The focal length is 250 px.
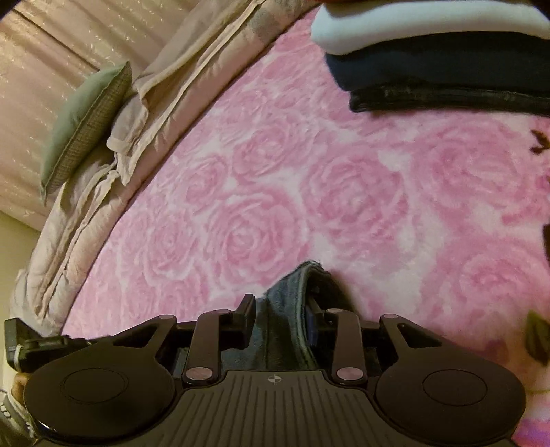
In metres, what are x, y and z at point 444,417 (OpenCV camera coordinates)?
(0.037, 0.038, 0.037)

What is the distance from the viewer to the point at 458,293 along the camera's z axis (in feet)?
0.443

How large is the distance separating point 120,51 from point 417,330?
5.778ft

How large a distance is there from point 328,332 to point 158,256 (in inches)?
13.99

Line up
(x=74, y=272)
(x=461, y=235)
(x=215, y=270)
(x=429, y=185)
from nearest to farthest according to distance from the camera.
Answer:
(x=461, y=235)
(x=429, y=185)
(x=215, y=270)
(x=74, y=272)

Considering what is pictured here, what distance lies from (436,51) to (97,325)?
0.720m

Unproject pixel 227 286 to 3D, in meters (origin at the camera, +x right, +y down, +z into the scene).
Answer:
(-0.049, 0.048, 0.262)

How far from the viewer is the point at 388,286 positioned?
0.168 meters

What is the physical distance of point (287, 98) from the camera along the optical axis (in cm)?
33.6

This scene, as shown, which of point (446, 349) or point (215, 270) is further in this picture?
point (215, 270)

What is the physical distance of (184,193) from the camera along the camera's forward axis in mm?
404

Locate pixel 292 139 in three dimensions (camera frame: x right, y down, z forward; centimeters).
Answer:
(2.1, -12.2, 29.4)

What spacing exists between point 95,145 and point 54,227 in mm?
276

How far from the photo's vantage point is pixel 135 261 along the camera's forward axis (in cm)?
43.0

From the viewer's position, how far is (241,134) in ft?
1.211

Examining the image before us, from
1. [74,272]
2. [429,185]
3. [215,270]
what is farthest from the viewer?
[74,272]

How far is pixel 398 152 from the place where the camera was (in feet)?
0.658

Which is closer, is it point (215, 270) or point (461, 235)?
point (461, 235)

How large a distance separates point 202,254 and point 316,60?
0.342m

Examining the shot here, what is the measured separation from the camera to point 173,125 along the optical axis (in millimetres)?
484

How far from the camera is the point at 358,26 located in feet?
0.438

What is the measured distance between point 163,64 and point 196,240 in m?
0.414

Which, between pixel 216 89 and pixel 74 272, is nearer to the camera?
pixel 216 89
